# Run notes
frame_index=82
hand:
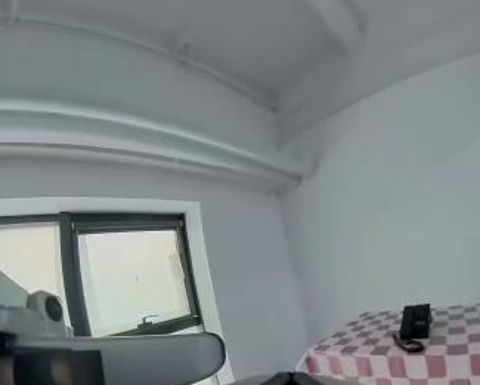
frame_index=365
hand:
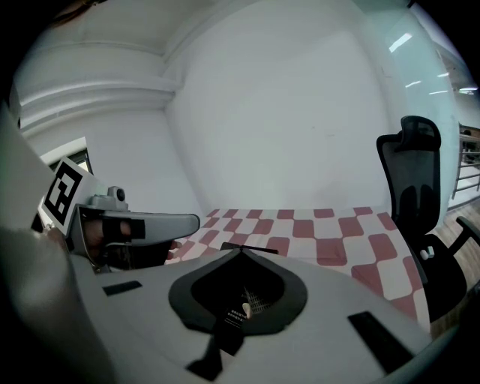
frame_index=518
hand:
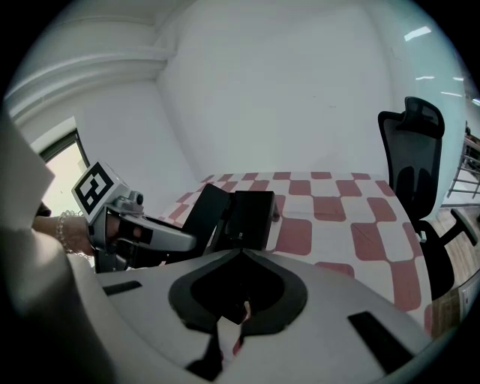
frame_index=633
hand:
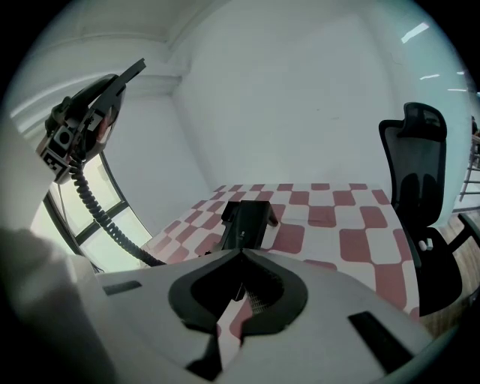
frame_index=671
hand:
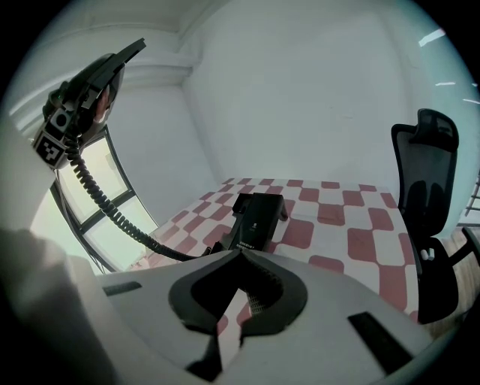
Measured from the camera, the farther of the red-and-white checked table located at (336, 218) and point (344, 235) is the red-and-white checked table located at (336, 218).
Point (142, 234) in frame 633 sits 4 feet from the camera.
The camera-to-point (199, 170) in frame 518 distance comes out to 5 feet.
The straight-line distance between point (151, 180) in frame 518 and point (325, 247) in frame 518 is 5 feet.
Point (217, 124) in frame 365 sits 3 feet from the camera.
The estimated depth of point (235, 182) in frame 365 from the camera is 4 feet.
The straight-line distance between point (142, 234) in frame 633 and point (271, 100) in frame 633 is 7 feet.
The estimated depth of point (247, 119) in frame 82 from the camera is 8 feet.
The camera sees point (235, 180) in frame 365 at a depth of 4 feet.
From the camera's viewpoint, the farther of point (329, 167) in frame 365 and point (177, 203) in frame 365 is point (177, 203) in frame 365.
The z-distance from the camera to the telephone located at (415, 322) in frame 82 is 2 feet.
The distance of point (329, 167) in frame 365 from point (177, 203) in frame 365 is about 5 feet.
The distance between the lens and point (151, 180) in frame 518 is 4 feet.
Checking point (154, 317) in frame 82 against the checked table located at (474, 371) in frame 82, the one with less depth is the checked table located at (474, 371) in frame 82.
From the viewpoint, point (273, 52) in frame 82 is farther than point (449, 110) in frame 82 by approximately 4 feet.
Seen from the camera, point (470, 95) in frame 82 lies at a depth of 4 feet.
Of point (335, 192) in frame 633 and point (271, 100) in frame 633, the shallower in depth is point (335, 192) in frame 633.
